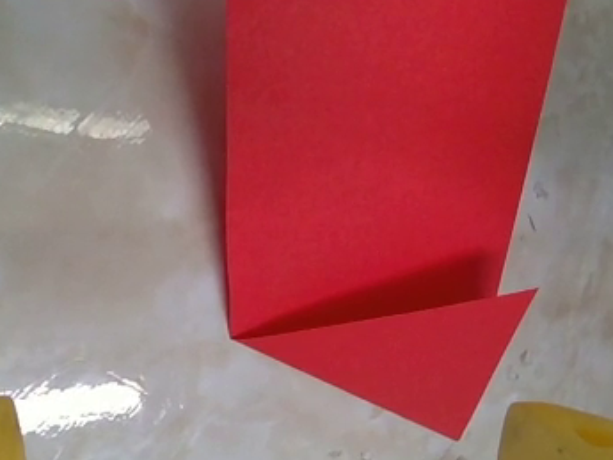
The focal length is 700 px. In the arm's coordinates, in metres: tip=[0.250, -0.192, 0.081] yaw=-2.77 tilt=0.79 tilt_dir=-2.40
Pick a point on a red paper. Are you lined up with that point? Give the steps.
Red paper: at (393, 31)
Where the gripper would land if lowered straight down: (30, 296)
Error right in the image ≈ 0.066 m
Error up in the image ≈ 0.054 m
Image right, in the arm's axes = (cos(yaw), sin(yaw)) = (cos(-2.77), sin(-2.77)) = (-0.932, -0.363)
Image up, in the arm's axes = (-sin(yaw), cos(yaw)) = (0.363, -0.932)
Move = error right × image right + error up × image up = 0.066 × (-0.932, -0.363) + 0.054 × (0.363, -0.932) = (-0.042, -0.074) m
Target = tip + move = (0.250, -0.192) + (-0.042, -0.074) = (0.208, -0.266) m
Length of the move = √((-0.042)² + (-0.074)²) = 0.085 m
Lined up (within 0.02 m)? 0.085 ≥ 0.02, so no
